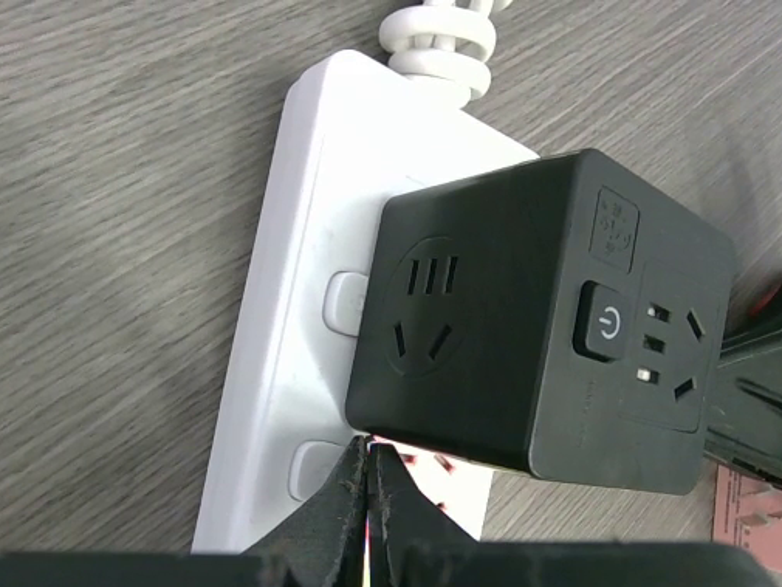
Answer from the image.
Input: Which side edge of the image does the white power strip fail to be nearer to than the black plug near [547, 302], right or left?
Output: Right.
Input: For someone facing the camera, would it be right to tell them the white power strip is on their right compared to the black plug?
Output: Yes.
Input: In pixel coordinates with the origin at the top-left and y increasing downward, which has the smaller y value: the black plug or the white power strip?
Output: The white power strip.
Input: If the photo is cropped starting at the upper edge, would the white power strip be removed before the black plug?
Output: Yes.
